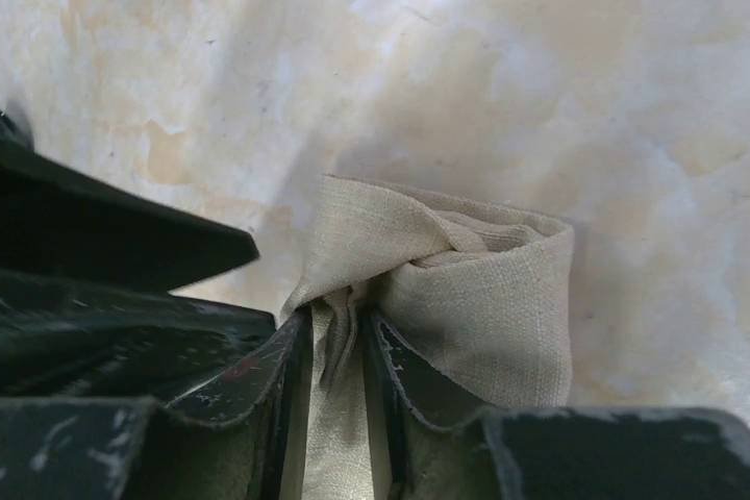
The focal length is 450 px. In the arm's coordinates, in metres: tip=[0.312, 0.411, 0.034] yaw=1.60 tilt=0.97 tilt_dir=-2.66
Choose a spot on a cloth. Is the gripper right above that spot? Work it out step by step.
Cloth: at (458, 263)
Going straight down, the gripper lands at: (338, 315)
Gap right in the image ≈ 0.044 m
Gap up in the image ≈ 0.019 m
Image right, in the arm's axes = (cos(yaw), sin(yaw)) = (cos(1.60), sin(1.60)) = (-0.029, 1.000)
Image up, in the arm's axes = (-sin(yaw), cos(yaw)) = (-1.000, -0.029)
Move = gap right * image right + gap up * image up = 0.044 * (-0.029, 1.000) + 0.019 * (-1.000, -0.029) = (-0.020, 0.043) m
Target = tip + move = (0.312, 0.411) + (-0.020, 0.043) = (0.292, 0.454) m
Length of the move = sqrt((-0.020)^2 + 0.043^2) = 0.047 m
Lined up (within 0.02 m)? 0.047 >= 0.02, so no
